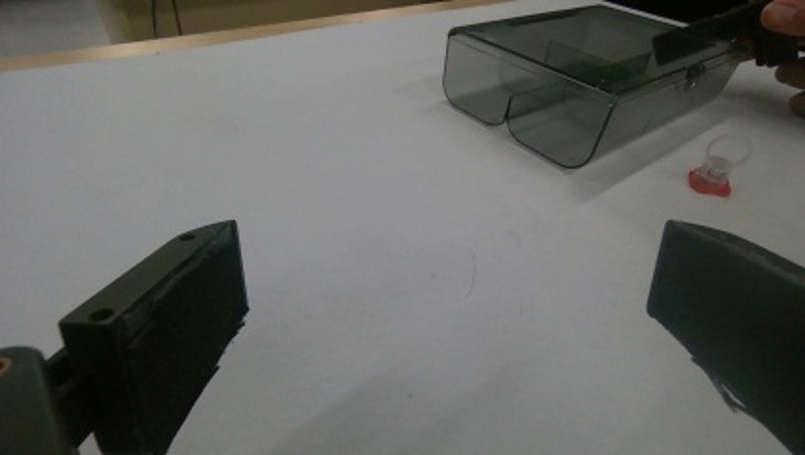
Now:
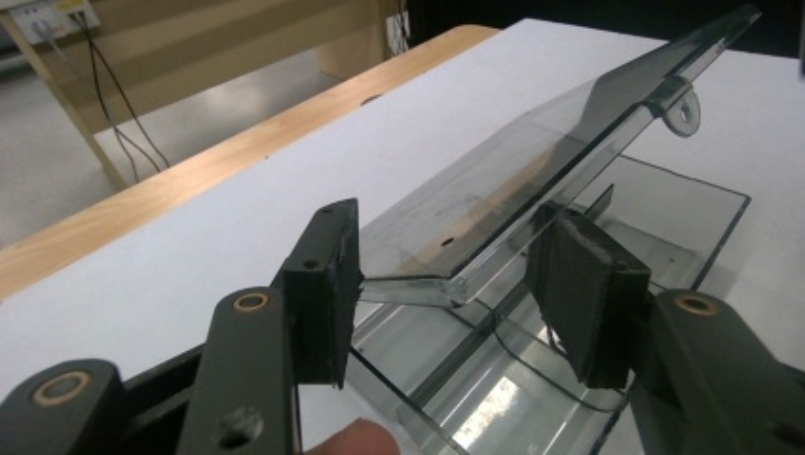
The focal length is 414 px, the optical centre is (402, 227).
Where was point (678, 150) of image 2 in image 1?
hidden
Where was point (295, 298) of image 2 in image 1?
on the gripper
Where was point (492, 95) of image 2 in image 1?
hidden
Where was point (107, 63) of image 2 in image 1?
out of view
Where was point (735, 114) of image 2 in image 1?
hidden
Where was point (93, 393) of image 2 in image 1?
on the gripper
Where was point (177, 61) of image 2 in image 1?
out of view
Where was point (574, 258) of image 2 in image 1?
on the gripper
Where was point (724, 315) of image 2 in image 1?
on the gripper
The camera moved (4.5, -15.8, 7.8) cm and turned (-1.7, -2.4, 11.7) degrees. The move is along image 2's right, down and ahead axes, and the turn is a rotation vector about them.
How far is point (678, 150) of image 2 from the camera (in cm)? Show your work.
Match in image 1: hidden, so can't triangulate
Depth: about 30.0 cm
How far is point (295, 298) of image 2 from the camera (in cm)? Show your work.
Match in image 1: it moves with the camera, so can't triangulate
Depth: about 7.8 cm
